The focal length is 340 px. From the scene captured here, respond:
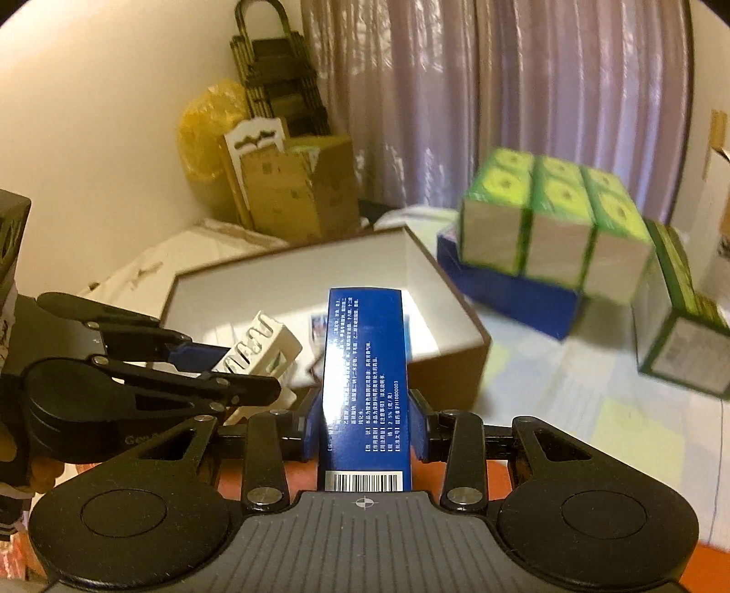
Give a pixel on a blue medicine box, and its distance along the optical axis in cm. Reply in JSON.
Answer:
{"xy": [362, 379], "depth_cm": 13.4}

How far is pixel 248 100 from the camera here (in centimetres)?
135.6

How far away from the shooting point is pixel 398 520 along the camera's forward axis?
0.052m

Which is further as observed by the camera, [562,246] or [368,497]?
[562,246]

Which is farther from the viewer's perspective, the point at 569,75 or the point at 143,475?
the point at 569,75

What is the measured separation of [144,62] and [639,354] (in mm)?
1871

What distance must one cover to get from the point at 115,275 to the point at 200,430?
65.39 inches

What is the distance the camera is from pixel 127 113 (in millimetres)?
1014

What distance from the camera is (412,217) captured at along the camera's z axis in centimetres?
72.1

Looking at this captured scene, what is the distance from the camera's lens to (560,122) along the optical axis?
3.367 feet

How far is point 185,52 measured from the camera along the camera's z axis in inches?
41.70

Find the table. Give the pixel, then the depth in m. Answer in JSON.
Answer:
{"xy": [616, 410], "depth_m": 0.326}

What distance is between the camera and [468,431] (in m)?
0.084

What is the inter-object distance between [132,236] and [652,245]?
1772 mm

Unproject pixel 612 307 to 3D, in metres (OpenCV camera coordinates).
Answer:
(0.411, -0.014, 0.458)

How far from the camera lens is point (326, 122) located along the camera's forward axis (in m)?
1.750

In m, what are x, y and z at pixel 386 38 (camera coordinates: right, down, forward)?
(0.101, -1.286, 1.198)

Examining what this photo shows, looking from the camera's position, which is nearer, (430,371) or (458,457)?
(458,457)

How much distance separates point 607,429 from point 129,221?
5.779ft
